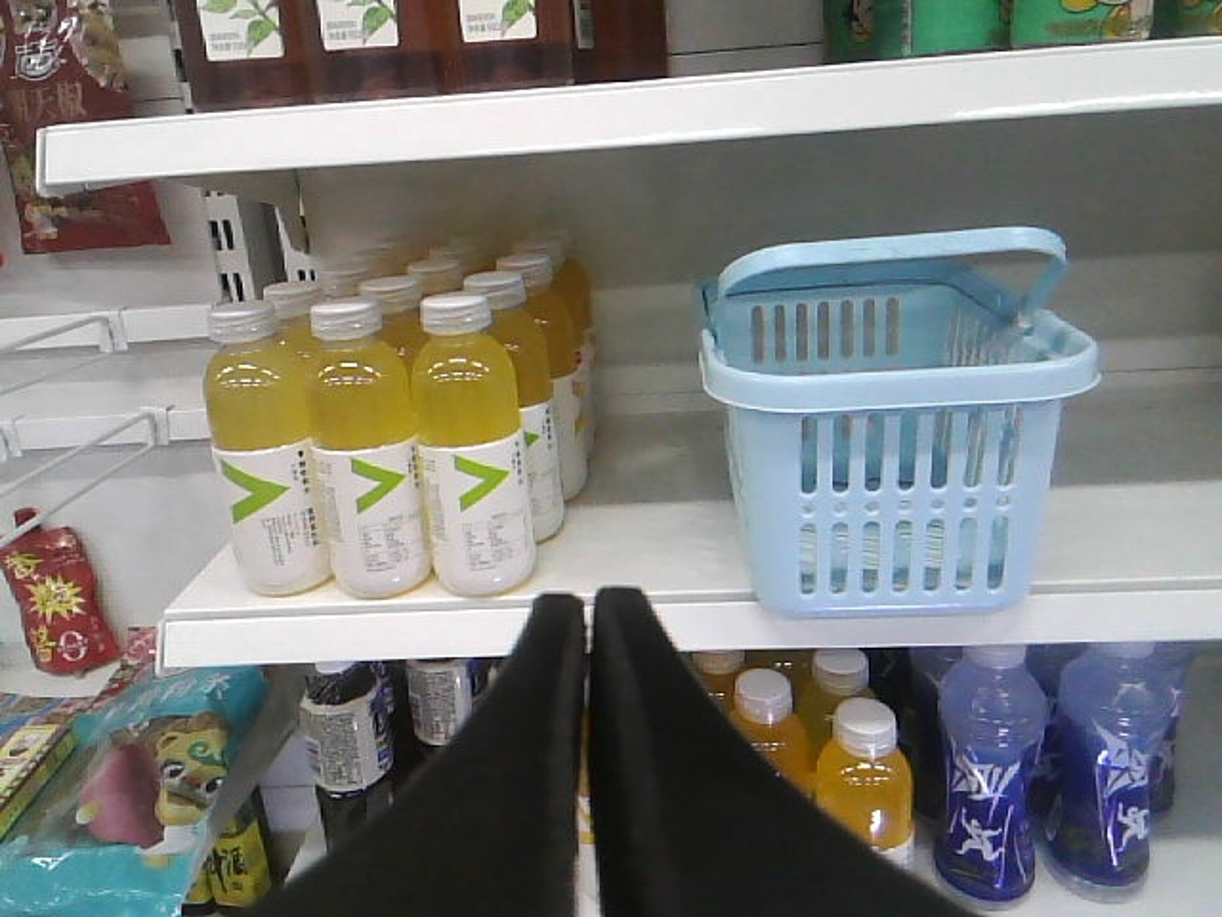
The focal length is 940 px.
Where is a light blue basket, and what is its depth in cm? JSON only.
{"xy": [892, 383], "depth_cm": 45.4}
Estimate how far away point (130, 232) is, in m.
0.809
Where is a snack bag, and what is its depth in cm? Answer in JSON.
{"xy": [69, 639], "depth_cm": 98.6}
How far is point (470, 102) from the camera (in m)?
0.471
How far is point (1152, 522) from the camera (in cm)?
61.4
